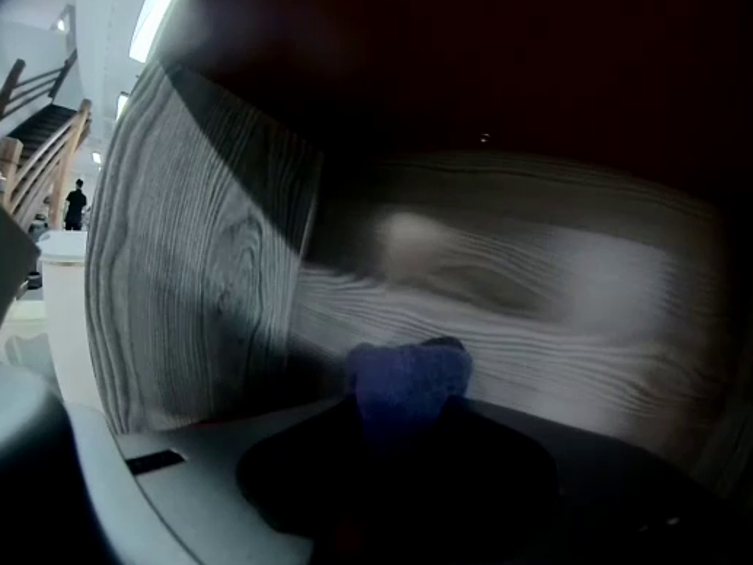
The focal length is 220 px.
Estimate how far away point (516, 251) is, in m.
0.107
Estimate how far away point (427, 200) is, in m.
0.127
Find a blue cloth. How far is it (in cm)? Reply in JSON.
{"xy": [411, 367], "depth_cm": 7.5}
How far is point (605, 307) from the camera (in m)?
0.087
